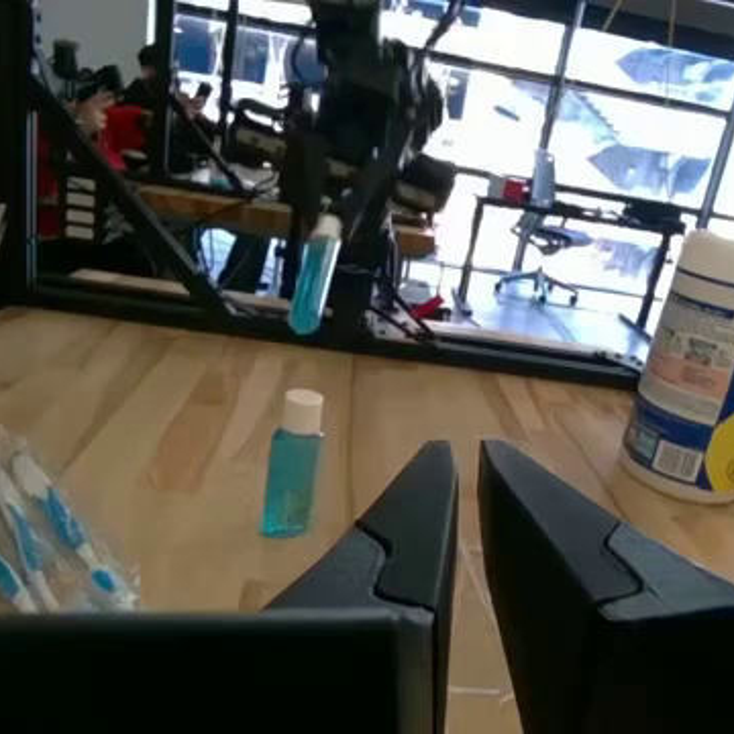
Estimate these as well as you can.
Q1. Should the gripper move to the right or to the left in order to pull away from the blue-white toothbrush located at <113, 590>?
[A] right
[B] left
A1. [A] right

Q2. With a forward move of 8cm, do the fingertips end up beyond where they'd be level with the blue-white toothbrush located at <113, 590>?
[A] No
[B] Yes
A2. [A] No

